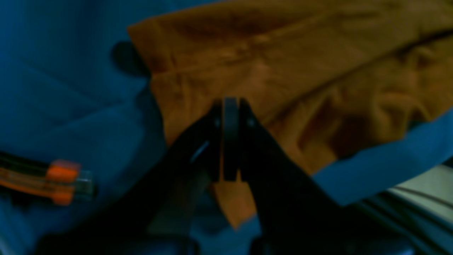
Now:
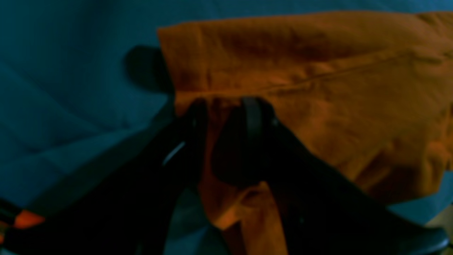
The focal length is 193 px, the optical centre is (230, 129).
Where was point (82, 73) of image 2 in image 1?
[86, 67]
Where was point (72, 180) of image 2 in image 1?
[88, 142]
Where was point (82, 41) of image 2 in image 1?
[84, 43]
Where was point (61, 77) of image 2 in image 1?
[73, 71]
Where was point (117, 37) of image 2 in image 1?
[107, 37]
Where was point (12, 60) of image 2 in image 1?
[41, 62]
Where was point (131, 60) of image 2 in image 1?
[118, 53]
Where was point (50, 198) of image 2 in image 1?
[74, 156]
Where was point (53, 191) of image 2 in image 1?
[76, 150]
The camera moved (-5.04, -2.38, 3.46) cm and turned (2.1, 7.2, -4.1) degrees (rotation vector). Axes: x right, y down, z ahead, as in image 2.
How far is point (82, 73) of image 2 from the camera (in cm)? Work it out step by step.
In image 1: (86, 67)
Lens distortion: small
With the camera's turn undone = (86, 67) rotated by (-2.1, -7.2, 4.1) degrees = (52, 56)
Disparity in x = 52 - 82 = -30 px
Pixels from centre = 52 - 230 = -178 px
Depth = (focal length * move right - pixels from centre * move ahead) / disparity = (193 * (-5.04) - (-178) * 3.46) / (-30) = (-972.72 - (-615.88)) / (-30) = -356.84 / (-30) = 11.9 cm
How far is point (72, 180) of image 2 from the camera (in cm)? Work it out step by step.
In image 1: (88, 142)
Lens distortion: small
With the camera's turn undone = (88, 142) rotated by (-2.1, -7.2, 4.1) degrees = (45, 139)
Disparity in y = 139 - 180 = -41 px
Pixels from centre = 139 - 129 = 10 px
Depth = (focal length * move down - pixels from centre * move ahead) / disparity = (193 * (-2.38) - 10 * 3.46) / (-41) = (-459.34 - 34.6) / (-41) = -493.94 / (-41) = 12.0 cm
